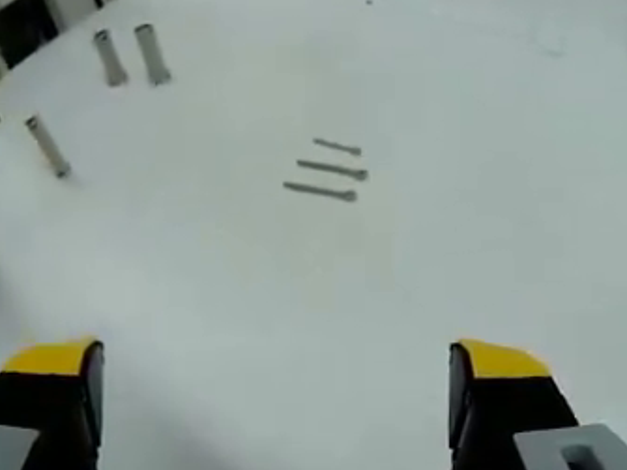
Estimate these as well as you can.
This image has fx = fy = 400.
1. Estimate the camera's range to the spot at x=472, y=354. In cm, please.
9.7 centimeters.
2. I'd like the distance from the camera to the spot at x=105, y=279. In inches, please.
I'd estimate 9.5 inches.
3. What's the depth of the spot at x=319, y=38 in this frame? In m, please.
Approximately 0.406 meters.
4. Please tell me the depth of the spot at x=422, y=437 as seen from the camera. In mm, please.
It's about 179 millimeters away.
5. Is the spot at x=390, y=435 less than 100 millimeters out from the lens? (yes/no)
no
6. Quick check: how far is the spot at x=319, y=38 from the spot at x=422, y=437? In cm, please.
About 39.6 centimeters, straight-line.
